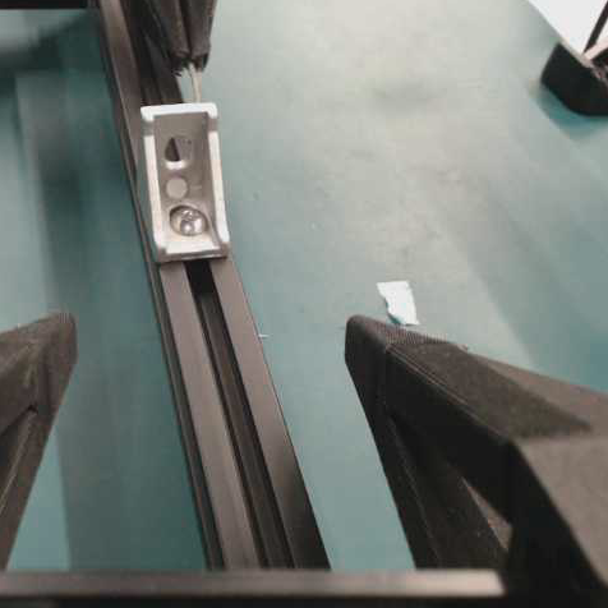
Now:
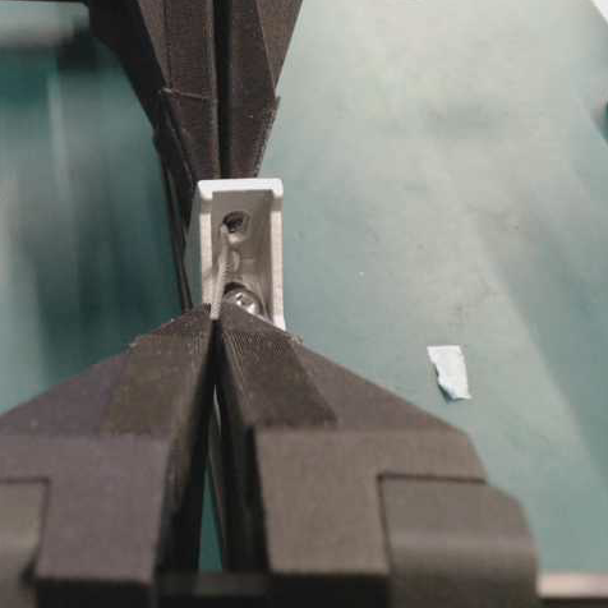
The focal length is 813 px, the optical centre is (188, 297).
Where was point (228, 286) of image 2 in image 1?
[175, 208]
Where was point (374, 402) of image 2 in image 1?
on the gripper
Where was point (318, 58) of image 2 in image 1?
[267, 52]
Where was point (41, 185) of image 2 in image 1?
[12, 167]
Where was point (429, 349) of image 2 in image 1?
moved
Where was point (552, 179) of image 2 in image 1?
[490, 141]
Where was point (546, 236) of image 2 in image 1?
[486, 189]
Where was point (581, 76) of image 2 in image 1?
[515, 55]
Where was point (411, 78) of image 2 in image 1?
[355, 65]
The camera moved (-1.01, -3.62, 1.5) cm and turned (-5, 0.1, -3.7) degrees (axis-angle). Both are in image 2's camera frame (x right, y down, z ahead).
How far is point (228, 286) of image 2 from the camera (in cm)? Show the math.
Match in image 1: (175, 208)
Lens distortion: small
Corrected for the turn = (175, 208) rotated by (5, -0.1, 3.7) degrees = (182, 135)
Shift in y = 135 - 286 = -151 px
Pixels from centre = 135 - 297 = -162 px
Depth = (focal length * move down - pixels from centre * move ahead) / shift = (813 * (-3.62) - (-162) * 1.5) / (-151) = (-2943.06 - (-243)) / (-151) = -2700.06 / (-151) = 17.9 cm
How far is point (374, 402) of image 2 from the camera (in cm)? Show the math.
Match in image 1: it moves with the camera, so can't triangulate
Depth by eye ~ 7.5 cm
